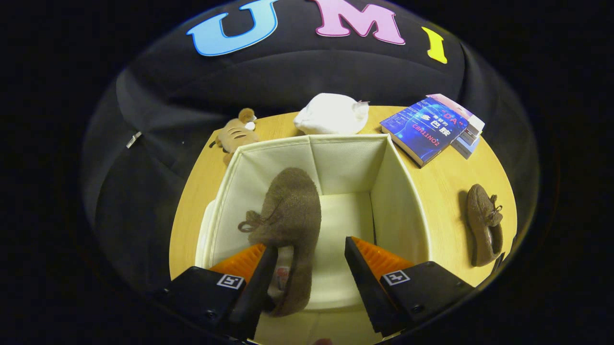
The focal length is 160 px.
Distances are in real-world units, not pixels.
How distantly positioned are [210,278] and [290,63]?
24.25 inches

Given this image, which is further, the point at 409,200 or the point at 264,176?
the point at 264,176

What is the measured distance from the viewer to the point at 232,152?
1.222 feet

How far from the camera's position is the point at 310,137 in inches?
7.35

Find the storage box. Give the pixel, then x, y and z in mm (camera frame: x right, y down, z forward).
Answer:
(397, 191), at (97, 17, 157)

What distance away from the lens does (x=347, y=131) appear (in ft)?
1.08

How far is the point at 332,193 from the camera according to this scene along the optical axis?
11.94 inches

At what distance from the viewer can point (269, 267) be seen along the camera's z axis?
0.11 m

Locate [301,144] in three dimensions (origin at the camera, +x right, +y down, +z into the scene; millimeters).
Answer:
(-11, -49, 196)

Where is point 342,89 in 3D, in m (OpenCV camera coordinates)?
(0.122, -0.391, 0.503)

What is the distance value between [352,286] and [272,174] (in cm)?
25.6

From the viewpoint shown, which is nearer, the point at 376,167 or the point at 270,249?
the point at 270,249

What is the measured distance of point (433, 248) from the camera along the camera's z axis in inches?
8.26

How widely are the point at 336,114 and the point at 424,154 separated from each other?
0.759ft

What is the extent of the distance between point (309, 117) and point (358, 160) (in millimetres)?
180

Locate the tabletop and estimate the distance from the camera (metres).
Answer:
(446,182), 0.284 metres

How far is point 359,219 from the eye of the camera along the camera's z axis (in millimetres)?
271

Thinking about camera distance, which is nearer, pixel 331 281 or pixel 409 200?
pixel 409 200

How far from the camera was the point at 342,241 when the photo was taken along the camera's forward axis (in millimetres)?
254
